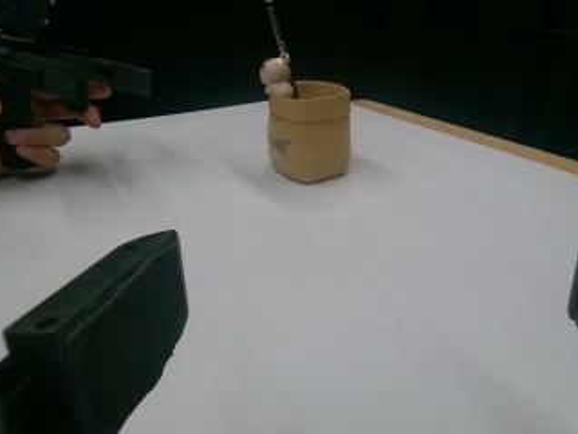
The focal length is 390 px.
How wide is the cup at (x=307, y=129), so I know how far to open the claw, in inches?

3.0

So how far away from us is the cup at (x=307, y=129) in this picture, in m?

0.336

